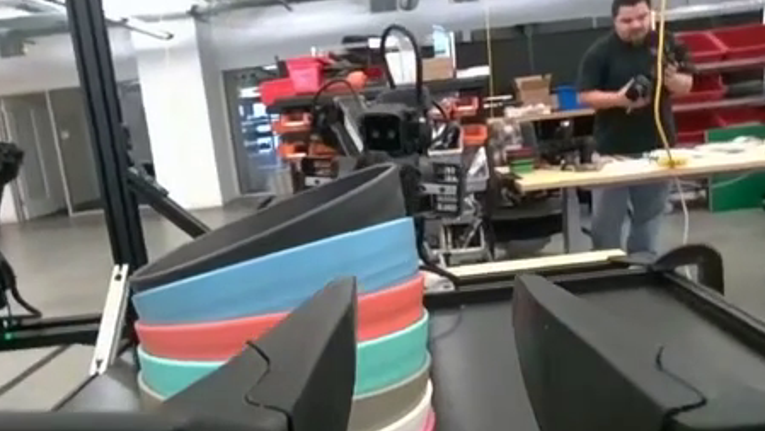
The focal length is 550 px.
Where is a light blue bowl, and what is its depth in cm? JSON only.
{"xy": [259, 287], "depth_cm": 22.1}
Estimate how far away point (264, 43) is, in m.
5.458
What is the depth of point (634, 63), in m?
2.419
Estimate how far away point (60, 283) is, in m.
3.776
